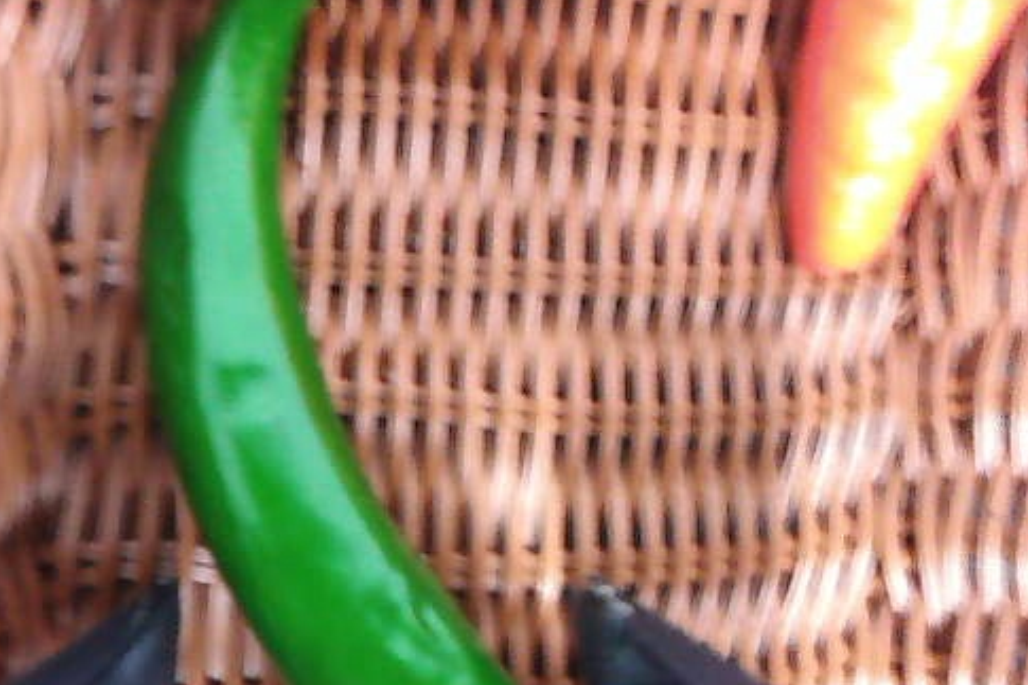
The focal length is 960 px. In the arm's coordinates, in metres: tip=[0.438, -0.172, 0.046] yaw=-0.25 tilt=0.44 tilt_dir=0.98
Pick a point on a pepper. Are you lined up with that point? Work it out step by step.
Pepper: at (302, 543)
Going straight down, the gripper lands at: (388, 648)
Gap right in the image ≈ -0.012 m
Gap up in the image ≈ 0.014 m
Image right, in the arm's axes = (cos(yaw), sin(yaw)) = (cos(-0.25), sin(-0.25)) = (0.969, -0.247)
Image up, in the arm's axes = (-sin(yaw), cos(yaw)) = (0.247, 0.969)
Move = gap right × image right + gap up × image up = -0.012 × (0.969, -0.247) + 0.014 × (0.247, 0.969) = (-0.008, 0.017) m
New position = tip + move = (0.438, -0.172) + (-0.008, 0.017) = (0.430, -0.155) m
Length of the move = √((-0.008)² + 0.017²) = 0.019 m
Lined up (within 0.02 m)? 0.019 < 0.02, so yes
